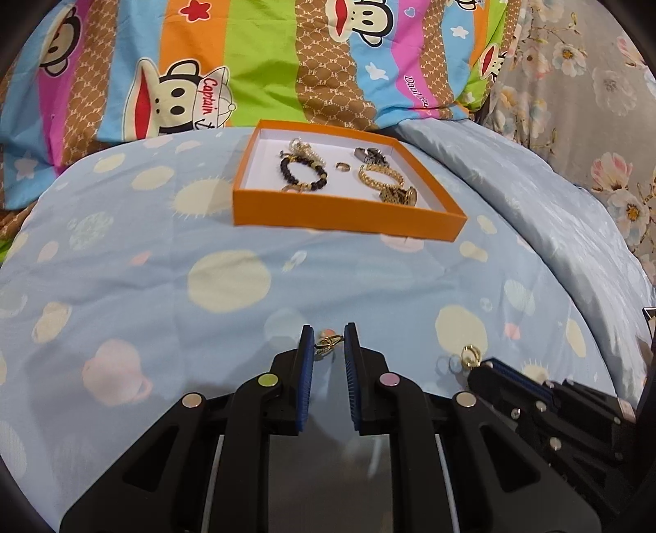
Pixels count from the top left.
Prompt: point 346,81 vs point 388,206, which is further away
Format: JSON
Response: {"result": "point 346,81"}

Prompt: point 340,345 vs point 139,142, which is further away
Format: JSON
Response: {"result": "point 139,142"}

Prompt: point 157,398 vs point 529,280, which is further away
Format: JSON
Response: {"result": "point 529,280"}

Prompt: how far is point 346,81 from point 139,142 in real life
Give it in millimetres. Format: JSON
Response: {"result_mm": 426}

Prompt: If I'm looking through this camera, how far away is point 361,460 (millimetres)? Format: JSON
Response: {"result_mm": 94}

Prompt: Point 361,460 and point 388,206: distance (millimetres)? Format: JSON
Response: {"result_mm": 173}

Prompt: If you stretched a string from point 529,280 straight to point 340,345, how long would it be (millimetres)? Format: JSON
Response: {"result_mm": 242}

